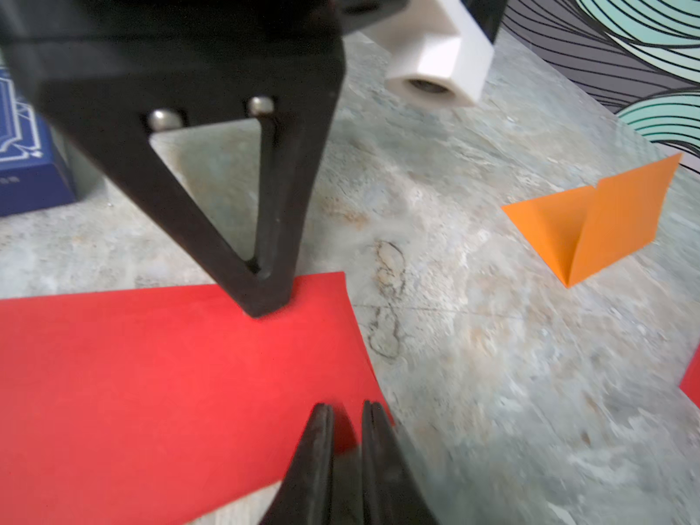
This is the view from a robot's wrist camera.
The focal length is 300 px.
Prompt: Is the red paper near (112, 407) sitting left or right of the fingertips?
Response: left

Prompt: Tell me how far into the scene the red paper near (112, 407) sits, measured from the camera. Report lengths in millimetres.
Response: 87 mm

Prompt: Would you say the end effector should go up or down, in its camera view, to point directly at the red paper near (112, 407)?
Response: up

